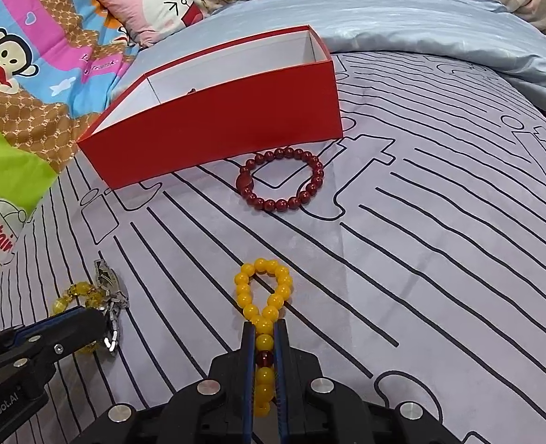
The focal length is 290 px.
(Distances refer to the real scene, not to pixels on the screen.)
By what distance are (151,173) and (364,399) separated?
240mm

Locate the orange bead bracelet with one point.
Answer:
(263, 292)

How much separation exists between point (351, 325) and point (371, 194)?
0.282 ft

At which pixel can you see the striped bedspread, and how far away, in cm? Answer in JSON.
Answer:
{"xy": [472, 273], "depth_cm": 12.2}

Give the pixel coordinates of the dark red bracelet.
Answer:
(281, 180)

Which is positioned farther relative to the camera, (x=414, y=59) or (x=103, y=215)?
(x=414, y=59)

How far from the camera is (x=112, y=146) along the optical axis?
8.61 inches

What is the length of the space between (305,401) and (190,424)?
0.033m

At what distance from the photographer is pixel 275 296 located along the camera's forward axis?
0.438ft

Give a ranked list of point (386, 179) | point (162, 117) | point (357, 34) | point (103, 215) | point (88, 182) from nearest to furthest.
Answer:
point (386, 179)
point (162, 117)
point (103, 215)
point (88, 182)
point (357, 34)

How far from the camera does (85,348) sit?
14.1cm

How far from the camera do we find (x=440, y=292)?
12.1 centimetres

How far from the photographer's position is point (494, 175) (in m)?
0.158

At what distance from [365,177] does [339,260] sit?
6.6 cm

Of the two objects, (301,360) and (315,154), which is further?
(315,154)

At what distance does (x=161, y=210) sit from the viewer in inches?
8.41

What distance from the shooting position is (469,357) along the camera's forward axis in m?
0.097

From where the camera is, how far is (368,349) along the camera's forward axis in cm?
11.4

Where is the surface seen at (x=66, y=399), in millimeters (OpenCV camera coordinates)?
(-135, 109, 123)

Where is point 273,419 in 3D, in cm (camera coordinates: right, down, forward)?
(0.1, 8.4, 10.3)
